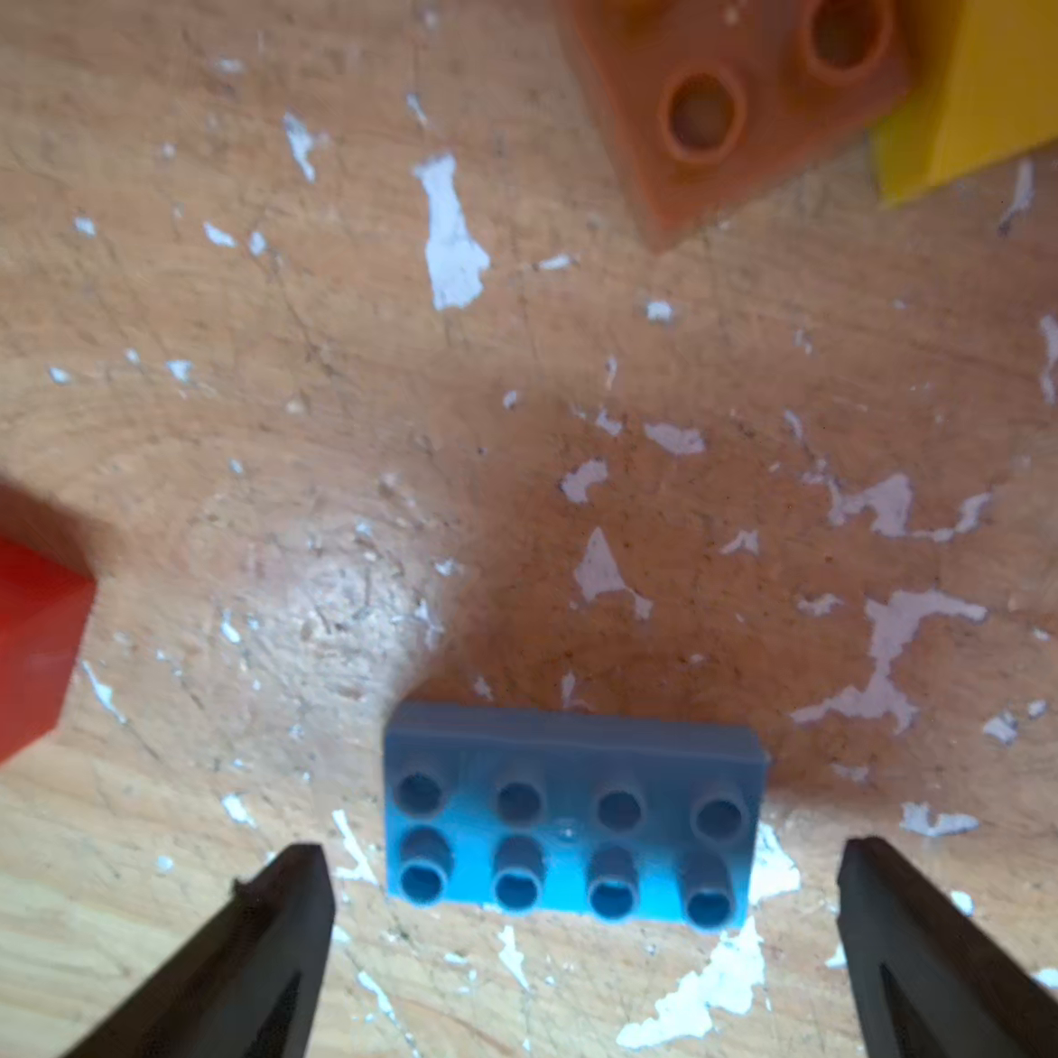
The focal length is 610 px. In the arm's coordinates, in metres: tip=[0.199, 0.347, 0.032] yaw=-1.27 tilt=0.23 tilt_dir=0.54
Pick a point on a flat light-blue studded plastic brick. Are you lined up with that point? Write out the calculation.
Flat light-blue studded plastic brick: pixel (565, 815)
Going straight down, the gripper lands at: (588, 861)
Offset right in the image ≈ -0.003 m
Offset up in the image ≈ 0.006 m
Image right, in the arm's axes = (cos(yaw), sin(yaw)) = (cos(-1.27), sin(-1.27)) = (0.296, -0.955)
Image up, in the arm's axes = (-sin(yaw), cos(yaw)) = (0.955, 0.296)
Move = offset right × image right + offset up × image up = -0.003 × (0.296, -0.955) + 0.006 × (0.955, 0.296) = (0.005, 0.005) m
New position = tip + move = (0.199, 0.347) + (0.005, 0.005) = (0.204, 0.352) m
Distance to move = √(0.005² + 0.005²) = 0.007 m
Lined up (within 0.02 m)? 0.007 < 0.02, so yes
